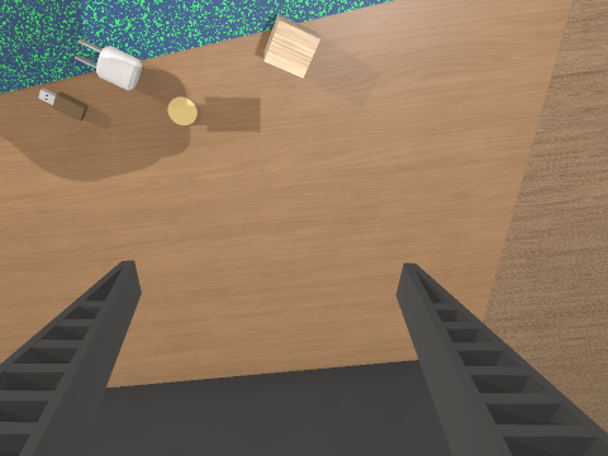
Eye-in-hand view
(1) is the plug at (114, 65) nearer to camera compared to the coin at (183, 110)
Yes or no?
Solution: yes
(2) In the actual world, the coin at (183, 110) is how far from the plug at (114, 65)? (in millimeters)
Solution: 63 mm
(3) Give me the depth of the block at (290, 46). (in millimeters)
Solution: 285 mm
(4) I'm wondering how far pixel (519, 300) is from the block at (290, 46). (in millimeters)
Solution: 1646 mm
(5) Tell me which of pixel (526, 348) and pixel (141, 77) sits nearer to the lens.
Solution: pixel (141, 77)
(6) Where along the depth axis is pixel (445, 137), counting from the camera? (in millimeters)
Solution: 371 mm
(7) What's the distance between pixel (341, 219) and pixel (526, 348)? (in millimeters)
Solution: 1766 mm
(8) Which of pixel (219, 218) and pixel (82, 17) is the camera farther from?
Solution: pixel (219, 218)
